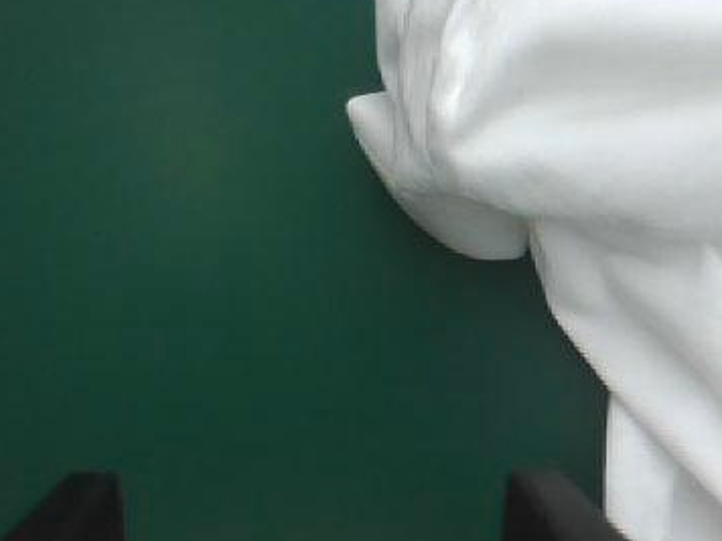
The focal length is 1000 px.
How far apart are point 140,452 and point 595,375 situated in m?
0.137

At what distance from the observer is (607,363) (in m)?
0.264

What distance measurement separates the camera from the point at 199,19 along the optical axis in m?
0.322

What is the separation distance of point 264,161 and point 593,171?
4.56 inches

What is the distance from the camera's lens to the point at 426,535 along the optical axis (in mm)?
275

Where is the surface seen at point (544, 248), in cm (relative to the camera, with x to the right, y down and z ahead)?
(4.8, -0.6, 26.4)

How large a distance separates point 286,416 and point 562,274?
0.295 feet

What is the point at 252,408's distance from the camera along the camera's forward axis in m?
0.296

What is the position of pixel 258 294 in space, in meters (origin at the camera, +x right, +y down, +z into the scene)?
(-0.031, 0.007, 0.301)

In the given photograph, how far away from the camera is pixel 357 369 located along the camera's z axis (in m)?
0.288

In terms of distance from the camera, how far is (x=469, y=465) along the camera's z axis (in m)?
0.275

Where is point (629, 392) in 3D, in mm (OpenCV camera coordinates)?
(69, 31, 262)

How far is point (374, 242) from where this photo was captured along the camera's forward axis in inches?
11.53

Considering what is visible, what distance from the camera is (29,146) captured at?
0.334 m

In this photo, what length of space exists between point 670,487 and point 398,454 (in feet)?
0.233

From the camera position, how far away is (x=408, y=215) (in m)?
0.290

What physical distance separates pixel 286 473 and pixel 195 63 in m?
0.133

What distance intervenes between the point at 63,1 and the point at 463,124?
0.584 ft
